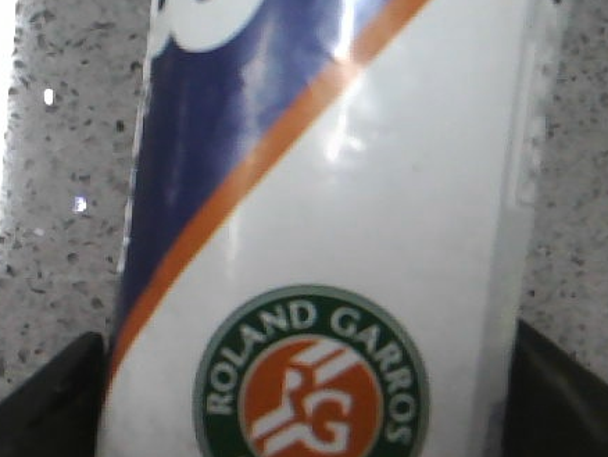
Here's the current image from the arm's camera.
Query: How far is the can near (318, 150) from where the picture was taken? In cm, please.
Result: That's 7.7 centimetres.
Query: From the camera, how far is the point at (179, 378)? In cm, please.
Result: 8.1 centimetres.
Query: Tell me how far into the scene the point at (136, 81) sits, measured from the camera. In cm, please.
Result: Looks like 14.8 centimetres.
